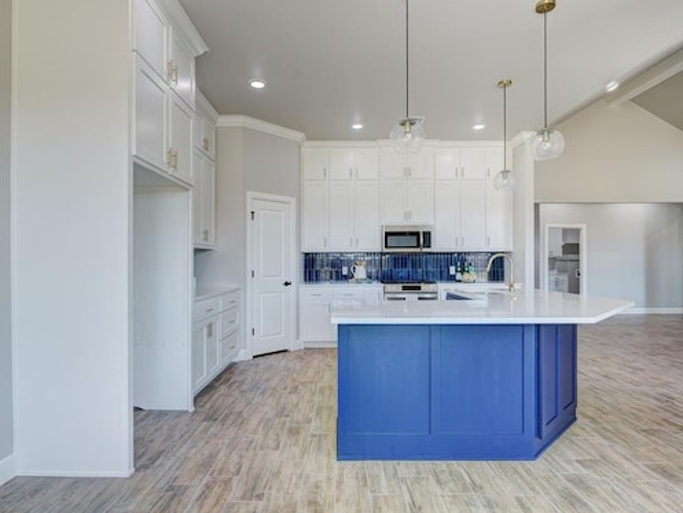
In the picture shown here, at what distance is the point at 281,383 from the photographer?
4094 millimetres

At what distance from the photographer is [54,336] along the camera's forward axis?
228 centimetres

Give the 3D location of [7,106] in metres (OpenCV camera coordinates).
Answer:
(-1.84, -0.82, 2.26)

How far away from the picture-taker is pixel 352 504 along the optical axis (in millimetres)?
2024

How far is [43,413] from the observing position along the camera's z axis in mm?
2277

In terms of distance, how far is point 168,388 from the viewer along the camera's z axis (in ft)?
10.8

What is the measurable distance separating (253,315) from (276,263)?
751 millimetres

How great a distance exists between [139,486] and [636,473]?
2781 mm

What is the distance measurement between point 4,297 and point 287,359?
3.23 meters

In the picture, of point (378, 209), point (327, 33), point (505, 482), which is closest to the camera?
point (505, 482)

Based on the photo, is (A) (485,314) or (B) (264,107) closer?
(A) (485,314)

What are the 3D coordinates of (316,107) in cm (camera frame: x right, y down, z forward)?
(-29, -171, 474)

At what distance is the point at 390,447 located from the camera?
248cm

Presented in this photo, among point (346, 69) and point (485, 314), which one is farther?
point (346, 69)

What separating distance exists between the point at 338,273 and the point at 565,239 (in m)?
6.51

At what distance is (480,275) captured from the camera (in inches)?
245

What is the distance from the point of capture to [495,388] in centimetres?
248

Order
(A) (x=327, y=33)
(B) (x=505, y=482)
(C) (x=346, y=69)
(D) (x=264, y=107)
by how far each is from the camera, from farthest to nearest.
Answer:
(D) (x=264, y=107)
(C) (x=346, y=69)
(A) (x=327, y=33)
(B) (x=505, y=482)

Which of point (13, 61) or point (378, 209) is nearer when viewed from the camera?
point (13, 61)

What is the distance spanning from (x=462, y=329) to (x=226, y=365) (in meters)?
2.86

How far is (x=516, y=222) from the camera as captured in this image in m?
5.99

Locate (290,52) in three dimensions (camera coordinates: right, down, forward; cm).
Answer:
(-44, -174, 352)

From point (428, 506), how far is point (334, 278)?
4378 mm
